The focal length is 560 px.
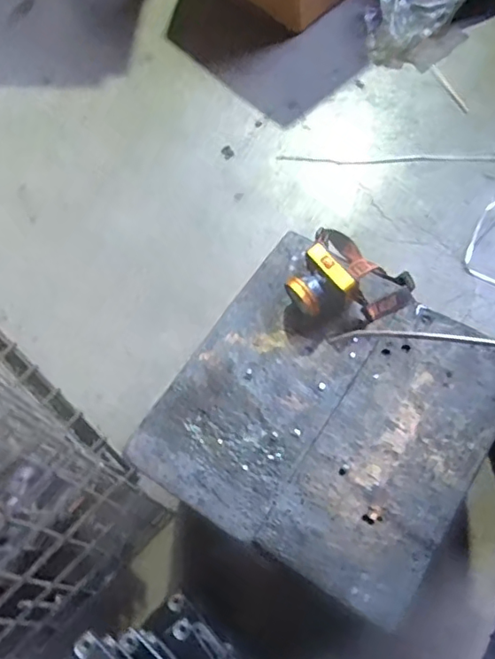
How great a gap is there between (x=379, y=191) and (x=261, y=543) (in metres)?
0.73

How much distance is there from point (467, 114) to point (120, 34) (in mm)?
791

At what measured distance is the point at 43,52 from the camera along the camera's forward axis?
4.441ft

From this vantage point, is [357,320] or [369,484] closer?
[369,484]

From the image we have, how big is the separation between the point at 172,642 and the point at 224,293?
614 millimetres

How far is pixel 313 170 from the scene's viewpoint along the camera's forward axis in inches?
44.29

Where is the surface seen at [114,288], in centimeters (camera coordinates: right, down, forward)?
(-25.2, -7.7, 111.2)

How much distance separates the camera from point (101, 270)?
3.693 ft

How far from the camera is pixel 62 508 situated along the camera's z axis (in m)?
0.67

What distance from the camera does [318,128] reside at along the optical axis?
3.761 feet

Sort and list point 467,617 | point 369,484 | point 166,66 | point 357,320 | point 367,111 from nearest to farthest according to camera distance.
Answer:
point 369,484, point 357,320, point 467,617, point 367,111, point 166,66

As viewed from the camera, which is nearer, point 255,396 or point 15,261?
point 255,396

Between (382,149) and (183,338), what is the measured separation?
21.43 inches

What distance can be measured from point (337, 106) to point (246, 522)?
0.89 meters

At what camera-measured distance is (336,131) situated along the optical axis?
113.0 centimetres

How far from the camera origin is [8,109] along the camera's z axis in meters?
1.25

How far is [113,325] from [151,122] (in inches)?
16.83

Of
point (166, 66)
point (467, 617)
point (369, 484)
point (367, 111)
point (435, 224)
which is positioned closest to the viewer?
point (369, 484)

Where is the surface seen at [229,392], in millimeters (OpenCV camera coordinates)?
(-18, 76, 668)

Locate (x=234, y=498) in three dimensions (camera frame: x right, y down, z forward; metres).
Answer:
(-0.012, 0.188, 0.613)

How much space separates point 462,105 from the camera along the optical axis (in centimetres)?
110.1

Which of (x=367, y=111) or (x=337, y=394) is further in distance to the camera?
(x=367, y=111)

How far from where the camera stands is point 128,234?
3.724 ft
